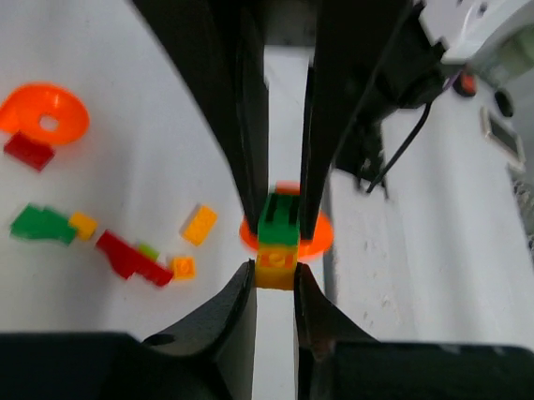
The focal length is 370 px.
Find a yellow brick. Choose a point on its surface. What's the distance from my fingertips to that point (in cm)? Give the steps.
Where the fingertips would meet: at (276, 270), depth ≈ 14.9 cm
Yellow brick: at (84, 224), depth ≈ 23.9 cm
Ahead = object depth − fingertip depth = 23.9 − 14.9 = 9.0 cm
Right of the fingertips ≈ -13.0 cm
Down from the fingertips ≈ -2.0 cm
Distance = √(ahead² + right² + down²) = √(9.0² + (-13.0)² + (-2.0)²) = 15.9 cm
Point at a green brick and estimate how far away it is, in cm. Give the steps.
Location: (278, 222)
Opposite edges: (260, 217), (298, 220)
Size in pixels = √((298 − 260)² + (220 − 217)²) = 38 px
Real size ≈ 1.4 cm
Distance = focal length × real size ÷ size in pixels = 370 × 1.4 ÷ 38 = 13.6 cm
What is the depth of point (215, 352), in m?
0.06
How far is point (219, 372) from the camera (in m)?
0.06
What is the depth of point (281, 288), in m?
0.14
